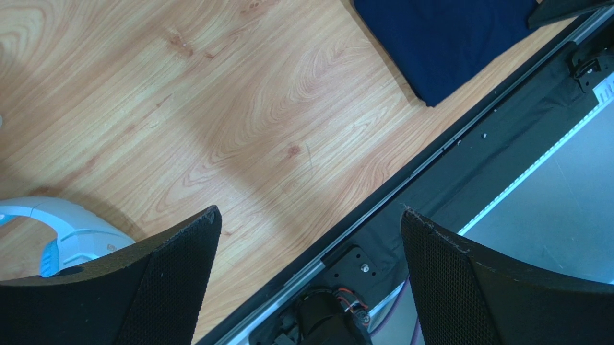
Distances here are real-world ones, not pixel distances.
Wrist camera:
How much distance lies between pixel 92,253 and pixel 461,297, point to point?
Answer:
Close to 312 mm.
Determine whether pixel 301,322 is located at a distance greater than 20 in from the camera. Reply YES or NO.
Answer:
NO.
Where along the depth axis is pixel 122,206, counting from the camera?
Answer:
About 347 mm.
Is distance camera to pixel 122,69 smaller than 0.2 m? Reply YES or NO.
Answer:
NO.
